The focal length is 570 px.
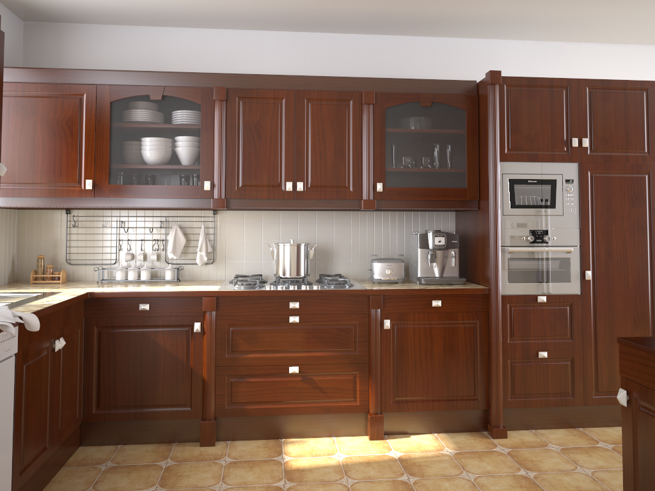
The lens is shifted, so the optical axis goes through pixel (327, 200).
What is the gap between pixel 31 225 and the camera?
11.5 ft

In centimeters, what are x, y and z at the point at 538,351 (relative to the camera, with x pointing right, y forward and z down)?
(120, 322, 86)

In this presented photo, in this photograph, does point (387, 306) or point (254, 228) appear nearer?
point (387, 306)

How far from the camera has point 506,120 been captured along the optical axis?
10.7ft

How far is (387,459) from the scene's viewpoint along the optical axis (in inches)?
110

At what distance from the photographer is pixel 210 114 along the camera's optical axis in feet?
10.5

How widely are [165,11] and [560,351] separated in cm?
305

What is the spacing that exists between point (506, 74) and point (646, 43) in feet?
3.42

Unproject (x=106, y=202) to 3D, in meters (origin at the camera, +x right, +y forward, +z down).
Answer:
(-1.23, 3.14, 0.01)

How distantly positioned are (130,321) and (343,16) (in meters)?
2.16

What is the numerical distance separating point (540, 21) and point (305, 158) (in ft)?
5.69

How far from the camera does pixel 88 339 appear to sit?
2.97m

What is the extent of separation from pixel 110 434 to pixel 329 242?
1665mm

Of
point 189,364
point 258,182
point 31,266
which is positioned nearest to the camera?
point 189,364

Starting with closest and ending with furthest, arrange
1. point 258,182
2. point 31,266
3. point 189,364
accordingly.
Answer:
point 189,364, point 258,182, point 31,266

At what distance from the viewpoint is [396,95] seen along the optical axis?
10.9 ft

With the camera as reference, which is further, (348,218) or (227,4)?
(348,218)

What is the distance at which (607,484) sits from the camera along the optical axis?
2531 millimetres

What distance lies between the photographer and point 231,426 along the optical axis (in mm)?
3043

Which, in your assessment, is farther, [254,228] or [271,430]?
[254,228]

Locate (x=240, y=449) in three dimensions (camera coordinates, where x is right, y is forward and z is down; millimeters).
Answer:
(-451, 2921, 1290)

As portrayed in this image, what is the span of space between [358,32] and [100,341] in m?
2.46

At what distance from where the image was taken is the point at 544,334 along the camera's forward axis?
3224 mm
